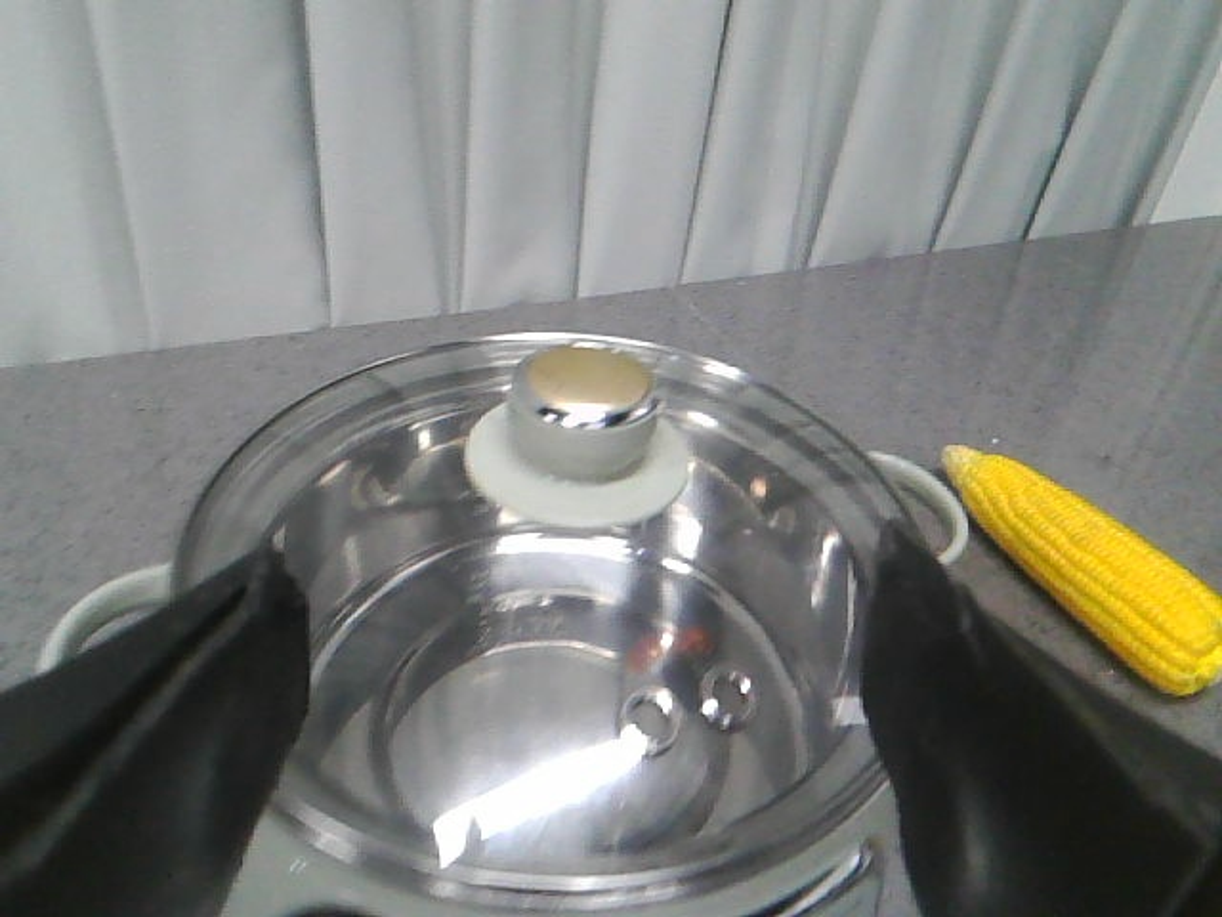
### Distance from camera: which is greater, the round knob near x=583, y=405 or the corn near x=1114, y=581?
Farther: the corn

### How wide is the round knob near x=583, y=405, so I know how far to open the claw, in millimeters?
Roughly 42 millimeters.

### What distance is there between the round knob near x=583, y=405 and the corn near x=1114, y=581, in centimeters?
Around 32.9 centimeters.

